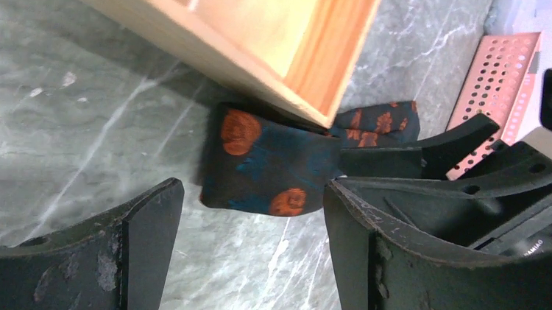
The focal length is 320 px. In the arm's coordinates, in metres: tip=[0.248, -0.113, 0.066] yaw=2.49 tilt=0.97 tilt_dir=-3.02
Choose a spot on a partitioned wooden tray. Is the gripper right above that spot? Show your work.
Partitioned wooden tray: at (266, 28)
Going straight down, the gripper lands at: (219, 173)
Error right in the image ≈ 0.057 m
Error up in the image ≈ 0.076 m
Image right, in the arm's axes = (cos(yaw), sin(yaw)) = (cos(2.49), sin(2.49)) = (-0.795, 0.606)
Image up, in the arm's axes = (-sin(yaw), cos(yaw)) = (-0.606, -0.795)
Move = error right * image right + error up * image up = 0.057 * (-0.795, 0.606) + 0.076 * (-0.606, -0.795) = (-0.091, -0.026) m
Target = tip + move = (0.248, -0.113) + (-0.091, -0.026) = (0.157, -0.139) m
Length of the move = sqrt((-0.091)^2 + (-0.026)^2) = 0.095 m
Lined up (within 0.02 m)? 0.095 >= 0.02, so no
